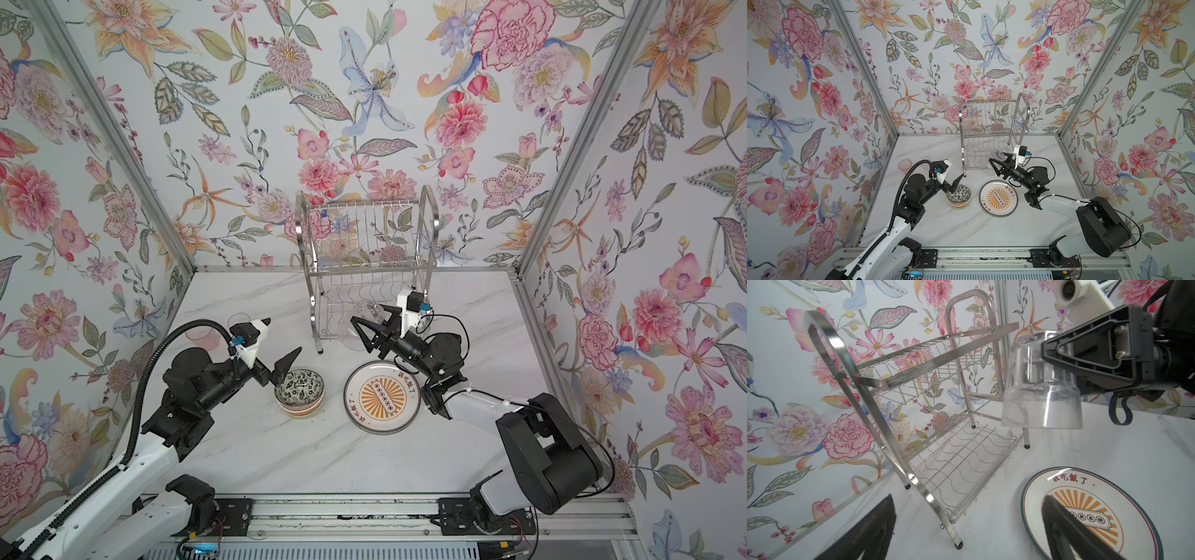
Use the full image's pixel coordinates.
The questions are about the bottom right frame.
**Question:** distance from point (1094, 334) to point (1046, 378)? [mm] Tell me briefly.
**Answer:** Roughly 71 mm.

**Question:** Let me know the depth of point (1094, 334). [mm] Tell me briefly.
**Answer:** About 162 mm.

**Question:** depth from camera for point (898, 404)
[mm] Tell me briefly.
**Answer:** Close to 568 mm.

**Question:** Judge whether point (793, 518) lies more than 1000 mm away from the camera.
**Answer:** No.

